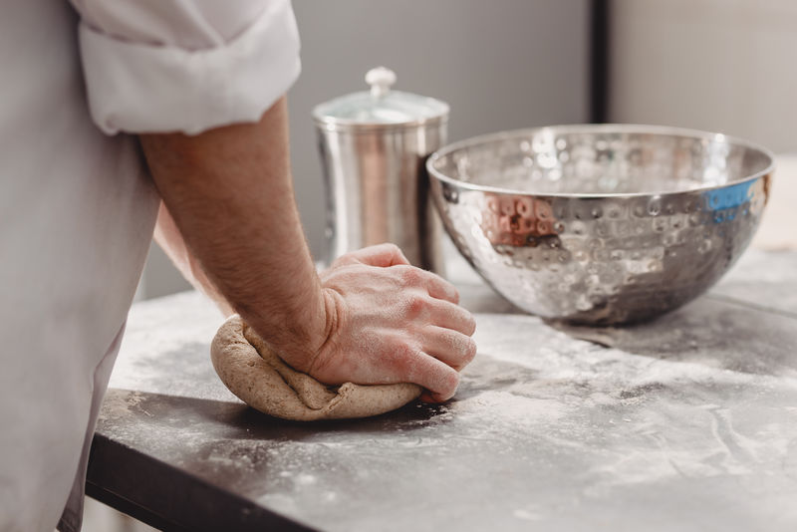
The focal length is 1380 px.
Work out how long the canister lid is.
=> 0.12 m
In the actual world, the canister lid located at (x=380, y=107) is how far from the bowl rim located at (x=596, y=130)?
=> 0.21 m
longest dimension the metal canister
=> 0.18 m
